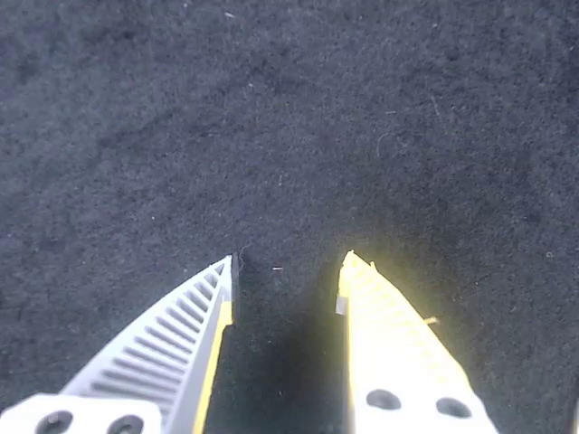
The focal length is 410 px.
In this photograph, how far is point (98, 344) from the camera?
0.12 m

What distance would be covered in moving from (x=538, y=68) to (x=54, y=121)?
14.4cm

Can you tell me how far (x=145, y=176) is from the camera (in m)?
0.12

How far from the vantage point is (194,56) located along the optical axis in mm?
112

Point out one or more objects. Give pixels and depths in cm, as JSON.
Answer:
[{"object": "tabletop", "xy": [271, 108], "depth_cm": 11.8}]

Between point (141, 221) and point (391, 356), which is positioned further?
point (141, 221)

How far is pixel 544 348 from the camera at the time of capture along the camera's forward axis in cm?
14.4

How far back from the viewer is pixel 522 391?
145mm

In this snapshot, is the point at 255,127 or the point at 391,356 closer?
the point at 391,356

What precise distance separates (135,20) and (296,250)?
0.08m

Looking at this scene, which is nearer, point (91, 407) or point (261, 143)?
point (91, 407)

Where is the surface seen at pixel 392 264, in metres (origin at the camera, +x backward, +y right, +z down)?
(-0.131, 0.036, 0.017)

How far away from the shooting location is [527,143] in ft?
0.43

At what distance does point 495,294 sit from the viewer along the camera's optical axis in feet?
0.45

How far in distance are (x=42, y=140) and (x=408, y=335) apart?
0.10 m

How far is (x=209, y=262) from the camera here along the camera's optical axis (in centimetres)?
12.2

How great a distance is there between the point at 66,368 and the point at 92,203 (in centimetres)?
4.9

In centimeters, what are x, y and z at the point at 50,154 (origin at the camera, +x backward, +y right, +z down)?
(-11.1, -6.1, -1.5)
